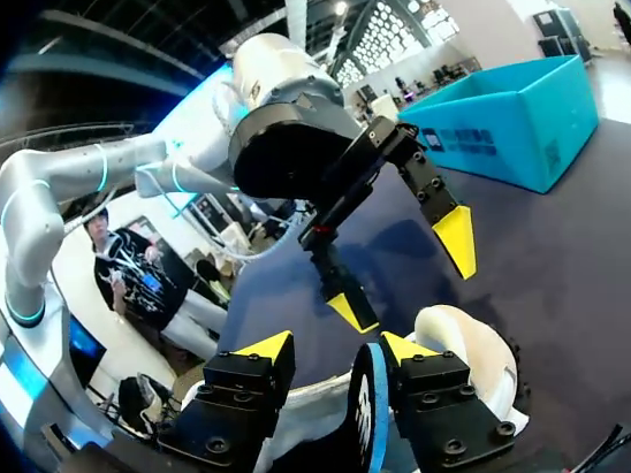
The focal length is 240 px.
1. If I'm looking through this camera, how far away is the surface at column 161, row 229?
about 284.8 cm
2. quick check: the surface at column 374, row 84 or the surface at column 447, row 404 closer to cam?
the surface at column 447, row 404
3. Estimate the camera's range to the surface at column 228, row 116.
about 24.5 cm
4. Tell me the distance from the camera to the surface at column 465, row 346.
about 7.3 cm
5. What is the true 3D distance from the surface at column 447, row 404 to the surface at column 374, row 84?
about 774.6 cm
